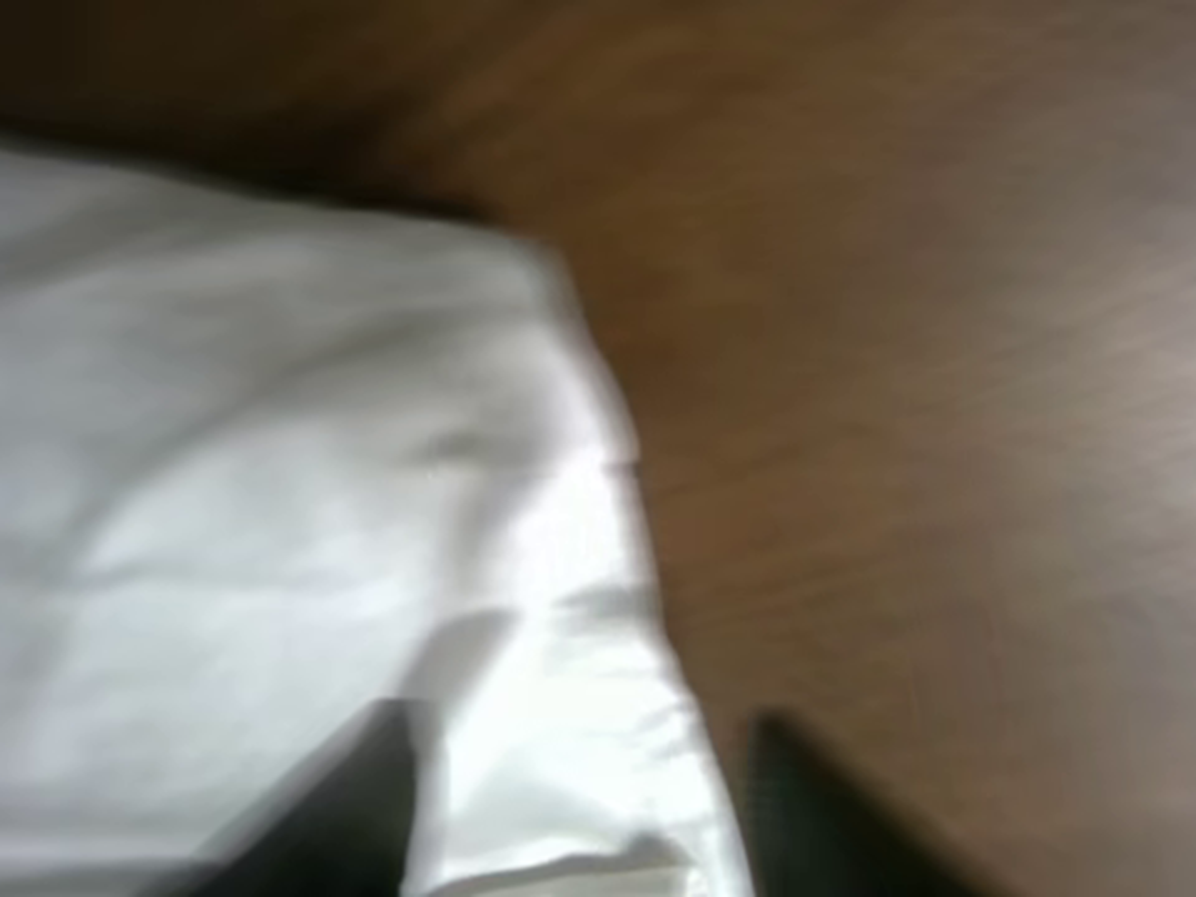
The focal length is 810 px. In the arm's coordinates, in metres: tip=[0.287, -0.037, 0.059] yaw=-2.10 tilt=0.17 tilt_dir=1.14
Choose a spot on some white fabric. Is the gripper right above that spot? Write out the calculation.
White fabric: at (215, 447)
Where the gripper would land: (643, 476)
Error right in the image ≈ -0.088 m
Error up in the image ≈ 0.000 m
Image right, in the arm's axes = (cos(yaw), sin(yaw)) = (cos(-2.10), sin(-2.10)) = (-0.505, -0.863)
Image up, in the arm's axes = (-sin(yaw), cos(yaw)) = (0.863, -0.505)
Move = error right · image right + error up · image up = -0.088 · (-0.505, -0.863) + 0.000 · (0.863, -0.505) = (0.044, 0.076) m
Goal = tip + move = (0.287, -0.037) + (0.044, 0.076) = (0.331, 0.039) m
Length of the move = √(0.044² + 0.076²) = 0.088 m
Lined up (within 0.02 m)? 0.088 ≥ 0.02, so no
